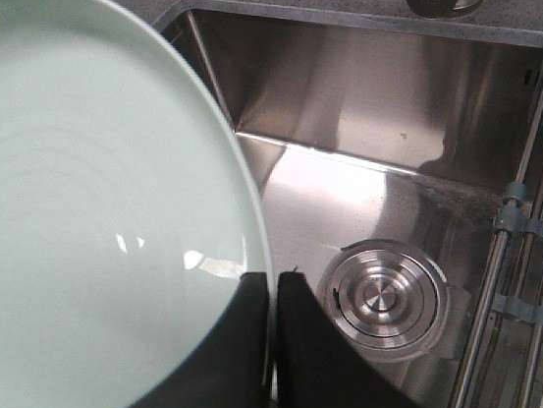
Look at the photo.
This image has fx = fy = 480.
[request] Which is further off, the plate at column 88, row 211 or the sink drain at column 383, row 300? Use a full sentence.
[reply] Ranking the plate at column 88, row 211 and the sink drain at column 383, row 300 by depth, the farther comes out as the sink drain.
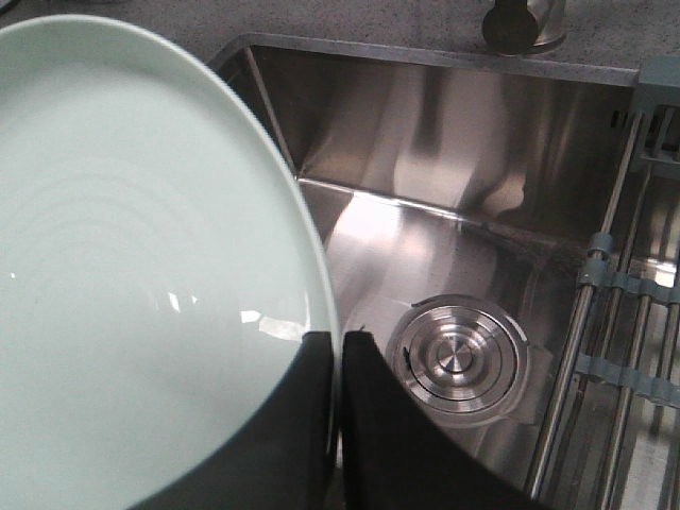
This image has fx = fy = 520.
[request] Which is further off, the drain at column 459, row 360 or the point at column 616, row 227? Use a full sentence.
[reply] Ranking the drain at column 459, row 360 and the point at column 616, row 227 by depth, the farther comes out as the drain at column 459, row 360.
